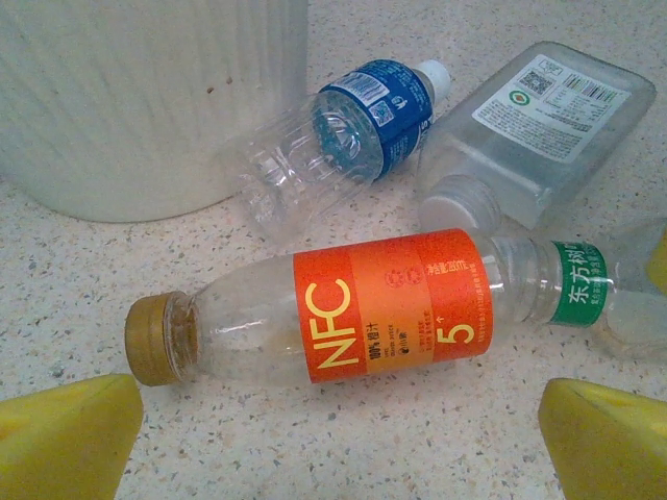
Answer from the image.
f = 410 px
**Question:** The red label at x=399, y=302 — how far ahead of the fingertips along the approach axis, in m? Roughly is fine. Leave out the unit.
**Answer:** 0.06

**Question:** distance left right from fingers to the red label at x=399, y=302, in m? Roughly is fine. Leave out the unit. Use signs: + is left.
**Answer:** -0.02

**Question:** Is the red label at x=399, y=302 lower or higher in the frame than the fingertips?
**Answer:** higher

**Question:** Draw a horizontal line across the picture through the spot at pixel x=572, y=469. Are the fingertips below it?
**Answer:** no

